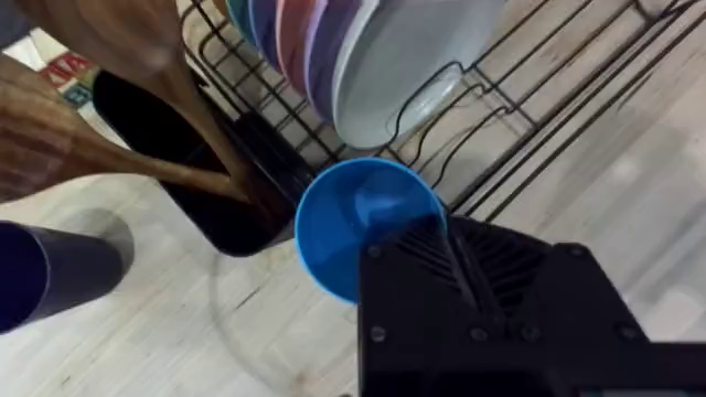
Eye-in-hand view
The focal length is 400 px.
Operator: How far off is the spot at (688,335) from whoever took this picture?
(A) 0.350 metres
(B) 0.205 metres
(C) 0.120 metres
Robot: A
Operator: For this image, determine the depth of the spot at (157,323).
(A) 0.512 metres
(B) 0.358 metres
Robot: B
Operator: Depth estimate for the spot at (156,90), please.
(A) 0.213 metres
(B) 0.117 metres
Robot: A
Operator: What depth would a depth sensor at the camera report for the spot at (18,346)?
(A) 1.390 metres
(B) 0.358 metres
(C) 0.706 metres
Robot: B
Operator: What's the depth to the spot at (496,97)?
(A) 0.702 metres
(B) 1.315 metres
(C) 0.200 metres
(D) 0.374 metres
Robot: D
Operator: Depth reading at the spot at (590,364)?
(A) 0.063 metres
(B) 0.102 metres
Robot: B
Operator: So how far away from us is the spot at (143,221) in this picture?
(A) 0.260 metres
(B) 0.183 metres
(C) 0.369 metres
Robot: C
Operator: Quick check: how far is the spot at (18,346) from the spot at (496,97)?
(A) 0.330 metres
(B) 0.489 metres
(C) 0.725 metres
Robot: B
